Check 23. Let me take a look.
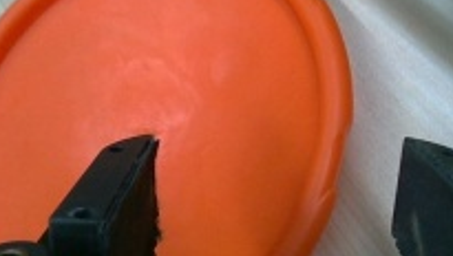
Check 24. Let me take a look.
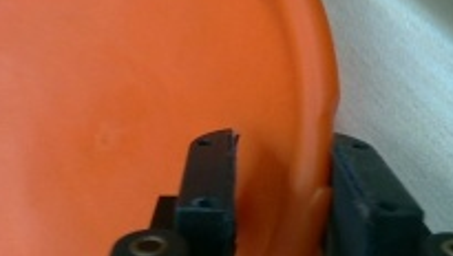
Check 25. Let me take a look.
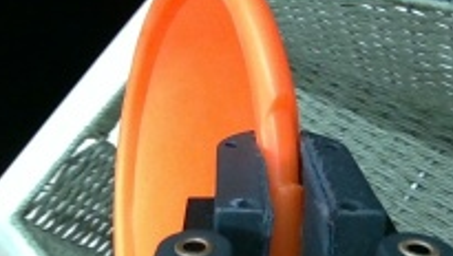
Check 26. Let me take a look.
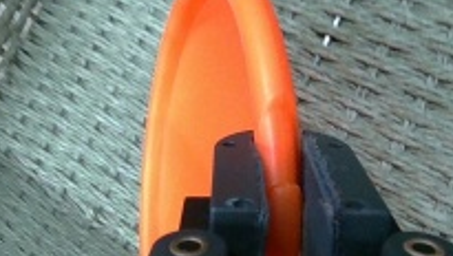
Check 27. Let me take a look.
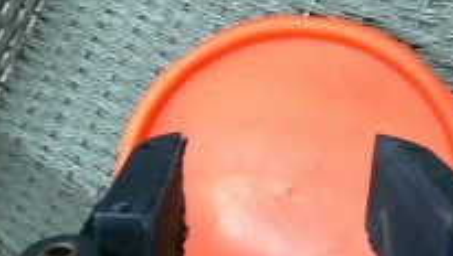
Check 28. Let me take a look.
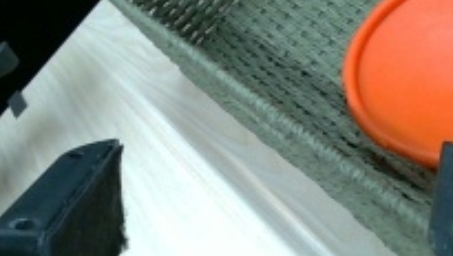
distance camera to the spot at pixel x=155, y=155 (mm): 420
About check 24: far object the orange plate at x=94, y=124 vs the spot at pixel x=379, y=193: orange plate at x=94, y=124
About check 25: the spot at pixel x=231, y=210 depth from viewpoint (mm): 77
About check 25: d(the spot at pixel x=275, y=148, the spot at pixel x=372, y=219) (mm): 29
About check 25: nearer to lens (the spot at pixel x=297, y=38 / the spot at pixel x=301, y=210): spot at pixel x=301, y=210
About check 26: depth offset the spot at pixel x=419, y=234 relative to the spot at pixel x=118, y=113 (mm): -192
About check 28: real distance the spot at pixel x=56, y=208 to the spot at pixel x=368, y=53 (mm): 276
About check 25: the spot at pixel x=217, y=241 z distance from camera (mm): 73
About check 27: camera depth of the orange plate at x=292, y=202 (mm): 204
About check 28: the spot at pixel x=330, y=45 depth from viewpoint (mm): 363
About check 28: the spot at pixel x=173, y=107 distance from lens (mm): 437
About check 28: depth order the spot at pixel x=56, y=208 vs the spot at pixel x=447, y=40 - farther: spot at pixel x=447, y=40
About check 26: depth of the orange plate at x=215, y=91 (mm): 202
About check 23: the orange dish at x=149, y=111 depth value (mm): 165
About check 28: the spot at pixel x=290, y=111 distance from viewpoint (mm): 352
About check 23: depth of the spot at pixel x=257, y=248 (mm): 134
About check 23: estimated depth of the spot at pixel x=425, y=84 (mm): 141
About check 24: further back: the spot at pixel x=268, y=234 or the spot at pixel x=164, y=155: spot at pixel x=164, y=155
